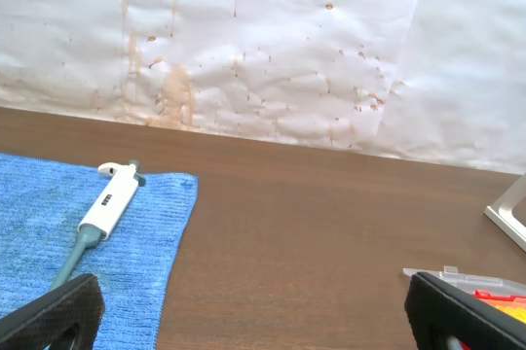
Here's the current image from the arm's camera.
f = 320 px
distance from camera to the blue cloth at (18, 199) in millimeters? A rough figure will do. -> 364
From the wrist camera view, is the blue cloth at (18, 199) on the gripper's left side? -> yes
